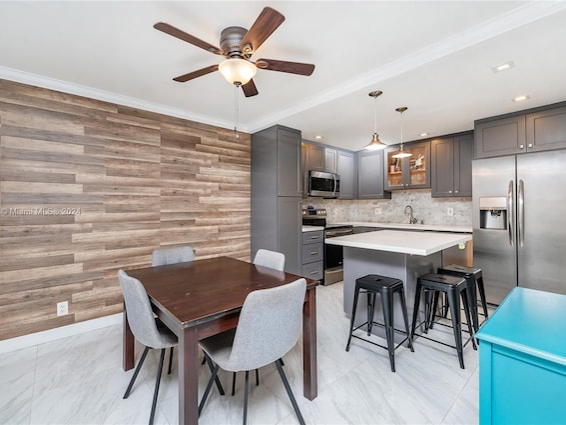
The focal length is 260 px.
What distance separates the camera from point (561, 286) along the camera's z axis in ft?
9.51

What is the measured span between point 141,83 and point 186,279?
2.02 metres

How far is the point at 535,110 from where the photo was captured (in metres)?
3.07

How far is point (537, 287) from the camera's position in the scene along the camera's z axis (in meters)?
3.03

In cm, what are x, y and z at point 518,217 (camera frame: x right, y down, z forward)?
(269, 6, 313)

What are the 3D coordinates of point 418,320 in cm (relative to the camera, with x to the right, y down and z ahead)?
(128, 102, 255)

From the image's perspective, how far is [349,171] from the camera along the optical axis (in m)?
5.22

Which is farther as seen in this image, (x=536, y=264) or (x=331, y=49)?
(x=536, y=264)

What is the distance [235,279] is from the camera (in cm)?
178

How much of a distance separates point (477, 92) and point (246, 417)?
335 centimetres

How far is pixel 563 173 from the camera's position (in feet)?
9.53

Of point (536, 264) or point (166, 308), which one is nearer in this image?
point (166, 308)

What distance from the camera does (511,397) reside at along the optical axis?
3.26ft

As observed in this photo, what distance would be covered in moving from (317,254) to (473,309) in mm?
2133

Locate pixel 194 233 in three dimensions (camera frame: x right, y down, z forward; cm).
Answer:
(-118, 28, 344)

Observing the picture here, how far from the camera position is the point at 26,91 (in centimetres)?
233

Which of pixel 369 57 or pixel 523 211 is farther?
pixel 523 211

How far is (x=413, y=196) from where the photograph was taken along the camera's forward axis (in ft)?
16.0

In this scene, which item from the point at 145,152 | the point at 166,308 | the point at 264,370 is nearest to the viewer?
the point at 166,308

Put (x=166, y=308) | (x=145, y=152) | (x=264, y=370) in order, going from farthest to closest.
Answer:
(x=145, y=152) > (x=264, y=370) > (x=166, y=308)

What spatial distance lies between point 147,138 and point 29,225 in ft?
4.66

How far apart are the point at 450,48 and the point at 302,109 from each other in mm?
1475

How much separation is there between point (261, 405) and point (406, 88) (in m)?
2.85
